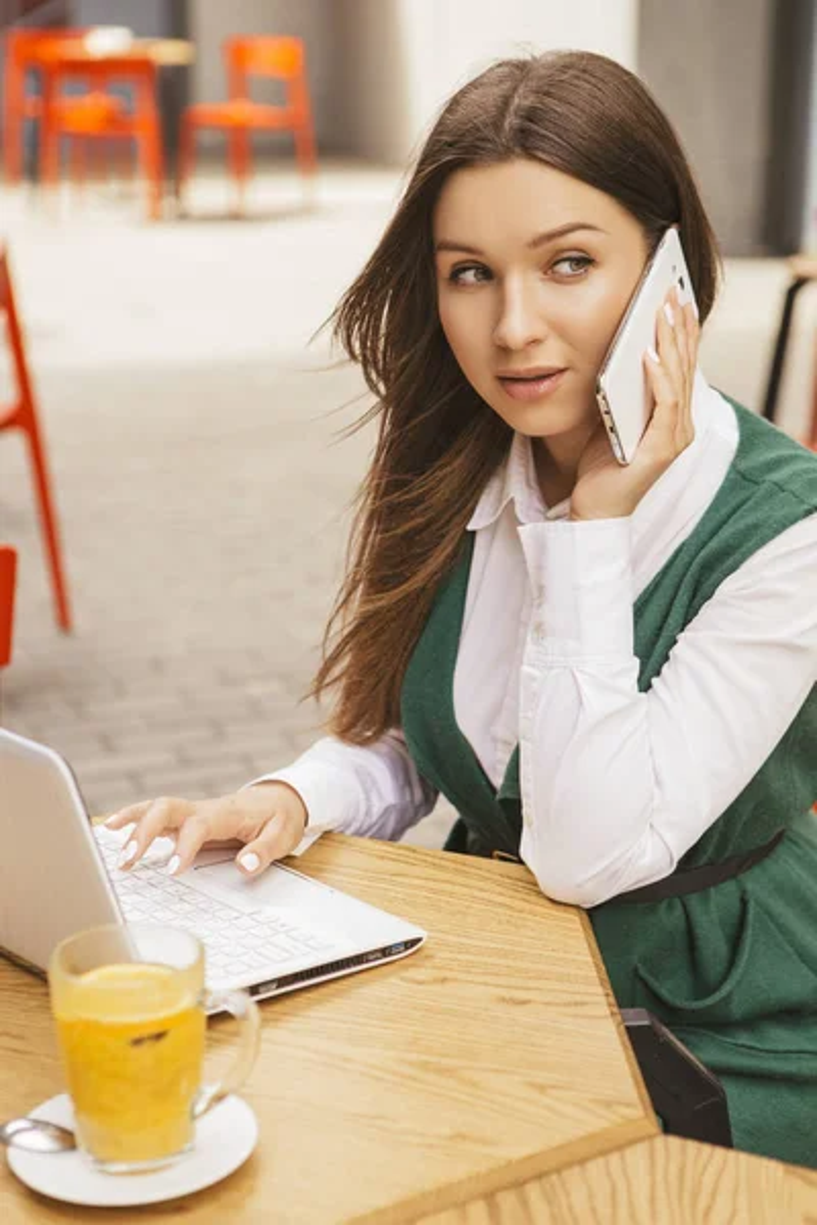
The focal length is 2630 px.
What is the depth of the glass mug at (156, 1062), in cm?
123.3
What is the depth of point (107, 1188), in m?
1.26
